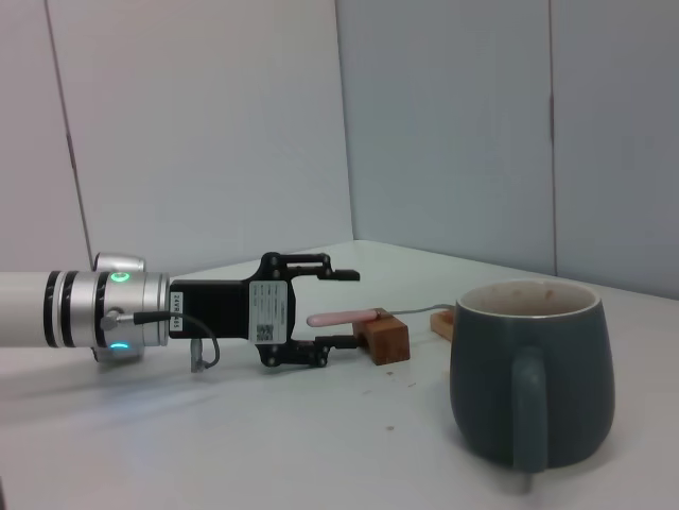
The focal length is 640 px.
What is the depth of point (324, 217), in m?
1.033
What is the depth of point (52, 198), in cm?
82.6
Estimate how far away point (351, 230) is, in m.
1.064
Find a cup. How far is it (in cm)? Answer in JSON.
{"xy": [534, 392], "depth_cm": 31.0}
